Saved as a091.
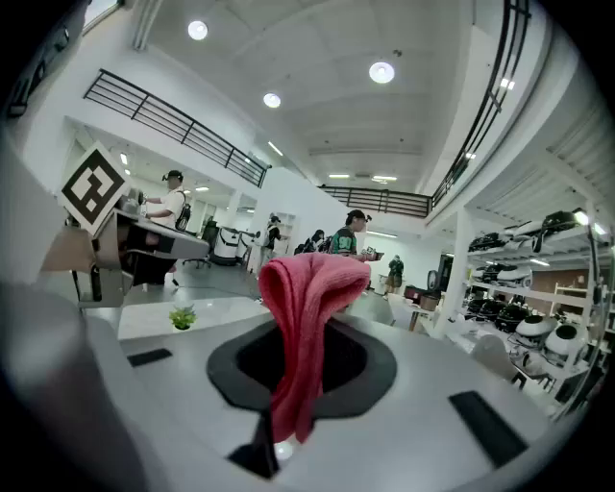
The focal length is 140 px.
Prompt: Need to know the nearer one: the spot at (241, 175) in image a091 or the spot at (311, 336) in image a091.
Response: The spot at (311, 336) in image a091

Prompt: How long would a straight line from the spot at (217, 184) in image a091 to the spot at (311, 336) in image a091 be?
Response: 16.5 feet

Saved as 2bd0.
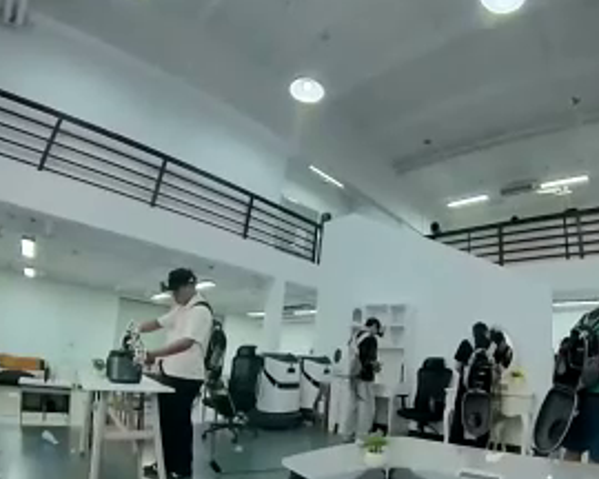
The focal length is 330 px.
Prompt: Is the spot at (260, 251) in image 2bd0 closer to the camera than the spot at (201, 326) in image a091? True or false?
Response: False

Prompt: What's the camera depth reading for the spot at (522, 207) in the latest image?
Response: 19.7 feet

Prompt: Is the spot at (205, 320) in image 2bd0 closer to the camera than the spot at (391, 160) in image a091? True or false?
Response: True

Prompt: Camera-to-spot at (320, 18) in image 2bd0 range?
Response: 15.8 feet

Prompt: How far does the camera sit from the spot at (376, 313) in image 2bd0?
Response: 15.7 feet

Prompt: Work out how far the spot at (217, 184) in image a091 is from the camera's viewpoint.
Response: 12.8 feet

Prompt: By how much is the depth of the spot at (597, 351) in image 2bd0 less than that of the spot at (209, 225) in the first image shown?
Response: 6.3 feet

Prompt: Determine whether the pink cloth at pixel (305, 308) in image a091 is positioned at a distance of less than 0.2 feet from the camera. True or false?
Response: False

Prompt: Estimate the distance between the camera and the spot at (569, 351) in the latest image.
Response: 5.6 feet

